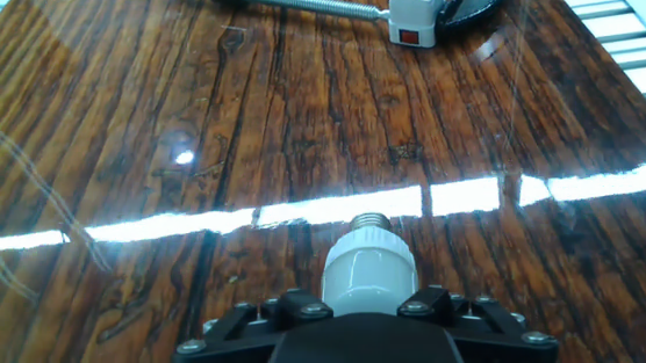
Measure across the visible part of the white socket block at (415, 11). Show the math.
Actual span ≈ 4.1 cm
Edges: (389, 8), (437, 14)
Span in pixels = √((437 - 389)² + (14 - 8)²) = 48 px
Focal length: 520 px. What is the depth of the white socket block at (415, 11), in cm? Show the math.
Depth = focal length × actual span / span in pixels = 520 × 4.1 / 48 = 44.4 cm
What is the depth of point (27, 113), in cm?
45.9
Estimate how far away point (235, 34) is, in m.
0.52
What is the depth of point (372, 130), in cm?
39.7
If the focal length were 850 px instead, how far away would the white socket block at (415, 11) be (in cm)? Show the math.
Depth = focal length × actual span / span in pixels = 850 × 4.1 / 48 = 72.6 cm
